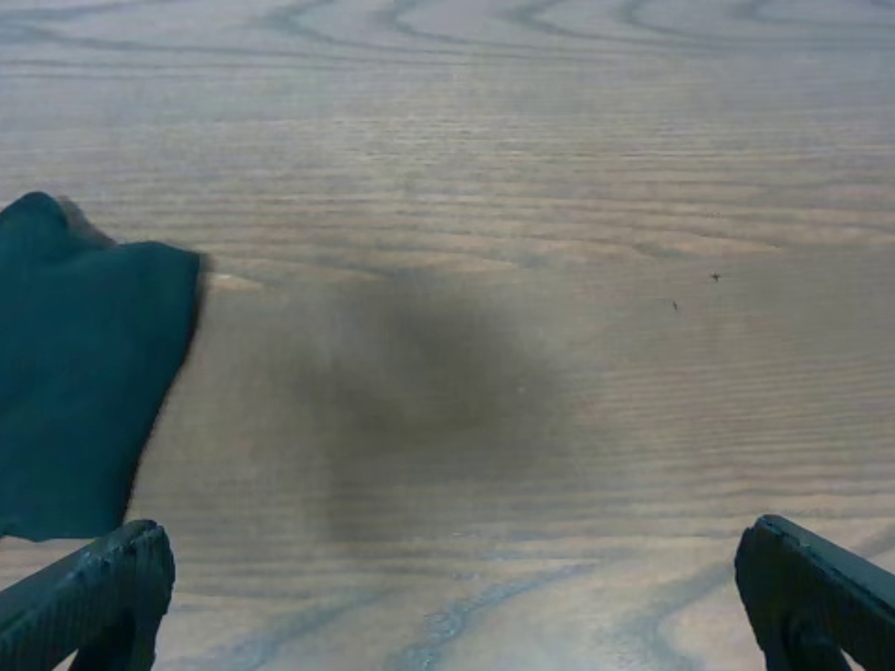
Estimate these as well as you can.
Along the gripper's pointing direction, the dark cloth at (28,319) lies ahead of the fingertips by 20.3cm.
Laterally, the dark cloth lies away from the gripper tips by 21.5cm to the left.
